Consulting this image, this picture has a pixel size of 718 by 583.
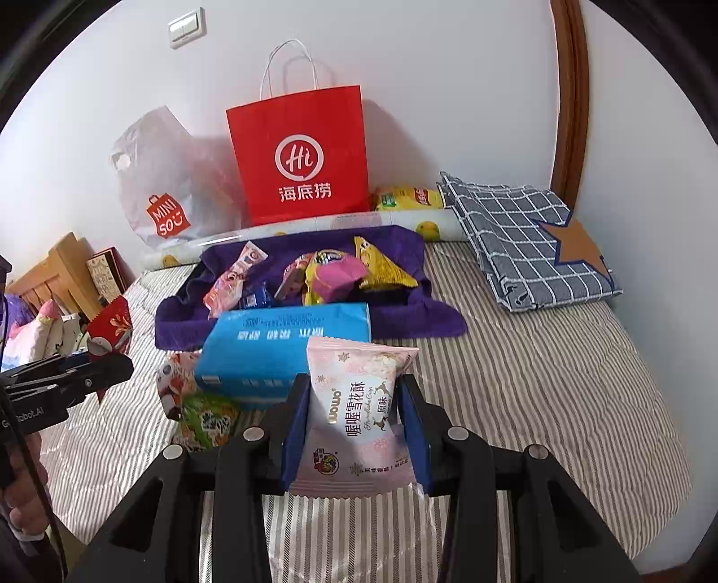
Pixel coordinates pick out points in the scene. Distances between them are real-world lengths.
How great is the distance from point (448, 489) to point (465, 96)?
0.614 metres

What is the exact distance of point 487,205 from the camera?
436 mm

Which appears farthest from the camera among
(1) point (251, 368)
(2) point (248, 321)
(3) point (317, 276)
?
(3) point (317, 276)

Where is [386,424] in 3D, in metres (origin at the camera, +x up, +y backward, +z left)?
(-0.045, -0.103, -0.012)

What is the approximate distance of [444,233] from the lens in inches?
17.26

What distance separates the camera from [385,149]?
0.489 m

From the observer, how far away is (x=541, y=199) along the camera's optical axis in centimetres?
42.3

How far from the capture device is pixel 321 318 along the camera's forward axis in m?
0.242

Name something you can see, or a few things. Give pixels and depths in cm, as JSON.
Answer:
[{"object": "green packet", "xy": [207, 419], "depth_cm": 18.6}, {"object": "red-and-white packet", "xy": [173, 386], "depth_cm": 19.3}, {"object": "checked pillow", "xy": [525, 237], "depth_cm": 37.9}, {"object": "pink-and-white snack packet", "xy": [355, 412], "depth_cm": 10.4}, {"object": "tissue pack", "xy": [287, 350], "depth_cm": 21.8}, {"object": "towel", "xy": [404, 314], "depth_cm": 27.8}]

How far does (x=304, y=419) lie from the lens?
0.100 meters

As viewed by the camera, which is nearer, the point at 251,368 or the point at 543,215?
the point at 251,368

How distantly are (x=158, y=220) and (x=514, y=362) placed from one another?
2.117 feet

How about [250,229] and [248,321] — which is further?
[250,229]

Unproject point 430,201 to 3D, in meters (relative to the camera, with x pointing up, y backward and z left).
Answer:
(0.218, -0.504, -0.149)

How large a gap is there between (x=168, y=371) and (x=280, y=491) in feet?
0.660

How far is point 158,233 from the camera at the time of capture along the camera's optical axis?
1.470 feet

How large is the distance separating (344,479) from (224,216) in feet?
1.697

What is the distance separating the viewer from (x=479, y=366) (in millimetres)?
258
